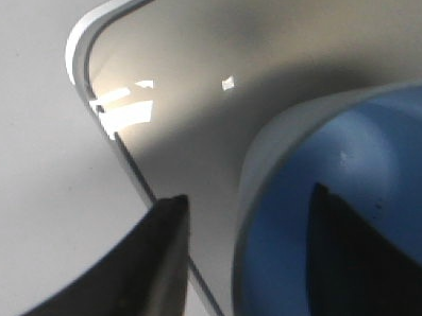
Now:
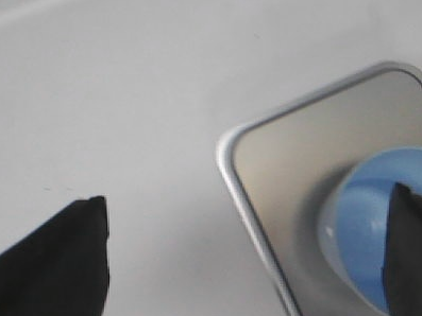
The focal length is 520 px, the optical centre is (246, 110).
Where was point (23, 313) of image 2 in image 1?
on the gripper
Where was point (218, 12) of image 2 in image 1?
out of view
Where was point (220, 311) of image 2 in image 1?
hidden
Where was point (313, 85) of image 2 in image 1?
out of view
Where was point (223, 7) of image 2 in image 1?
out of view
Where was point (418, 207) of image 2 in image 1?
on the gripper
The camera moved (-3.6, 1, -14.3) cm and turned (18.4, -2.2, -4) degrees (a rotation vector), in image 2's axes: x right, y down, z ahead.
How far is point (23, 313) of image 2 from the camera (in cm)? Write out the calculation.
In image 1: it moves with the camera, so can't triangulate
Estimated depth ≈ 7.6 cm
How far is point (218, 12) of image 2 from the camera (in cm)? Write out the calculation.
In image 1: out of view, so can't triangulate
Estimated depth ≈ 36.8 cm
